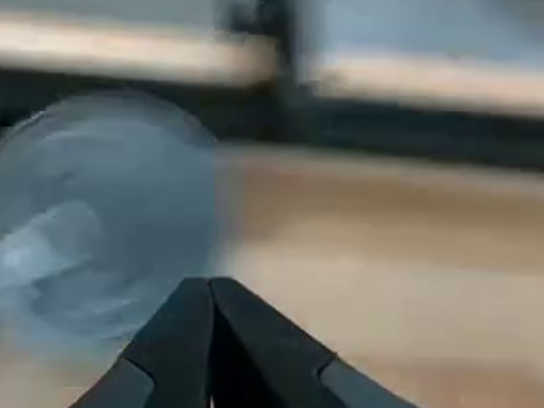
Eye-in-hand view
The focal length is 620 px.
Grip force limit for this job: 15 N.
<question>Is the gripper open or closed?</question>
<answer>The gripper looks closed, with its fingertips together.</answer>
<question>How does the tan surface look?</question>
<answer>Blurred, with soft streaks</answer>
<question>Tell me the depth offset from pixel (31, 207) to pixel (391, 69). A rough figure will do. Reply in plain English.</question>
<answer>Close to 53mm.</answer>
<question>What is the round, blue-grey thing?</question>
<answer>A blurry, shiny round object</answer>
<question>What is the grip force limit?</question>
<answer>15 N</answer>
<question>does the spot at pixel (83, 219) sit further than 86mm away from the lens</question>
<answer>yes</answer>
